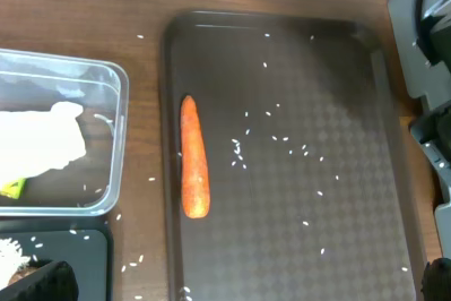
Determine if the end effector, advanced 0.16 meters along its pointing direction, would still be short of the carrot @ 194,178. Yes
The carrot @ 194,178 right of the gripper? No
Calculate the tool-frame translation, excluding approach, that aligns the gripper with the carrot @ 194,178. 0.058 meters to the left; 0.121 meters down
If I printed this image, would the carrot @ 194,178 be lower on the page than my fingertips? No
